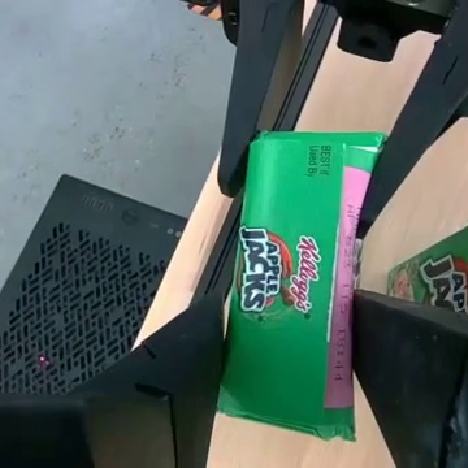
Could you work out the full three-part move from my fingertips to the box located at (x=294, y=281) in cm? 0.1 cm to the right, 1.3 cm up and 1.0 cm back.
